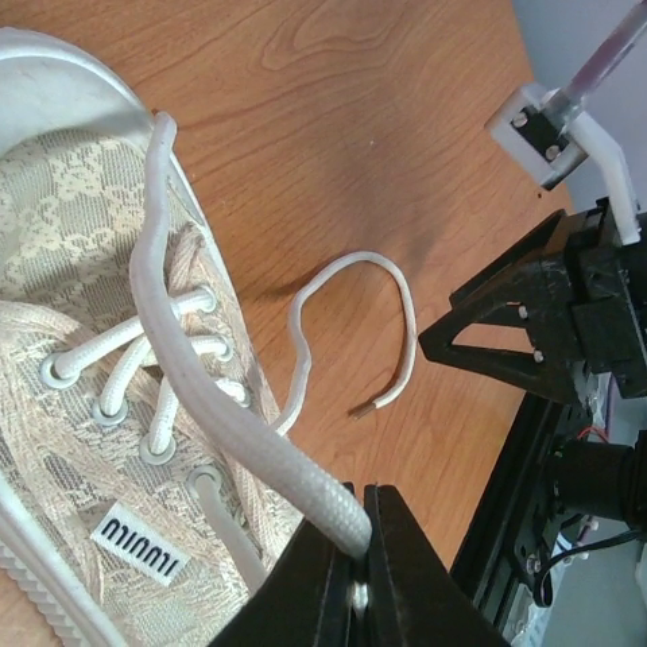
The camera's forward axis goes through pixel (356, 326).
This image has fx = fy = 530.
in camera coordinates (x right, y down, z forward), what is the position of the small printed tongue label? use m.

[-0.060, 0.054, 0.134]

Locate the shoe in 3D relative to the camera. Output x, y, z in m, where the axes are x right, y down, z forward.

[-0.059, 0.046, 0.135]

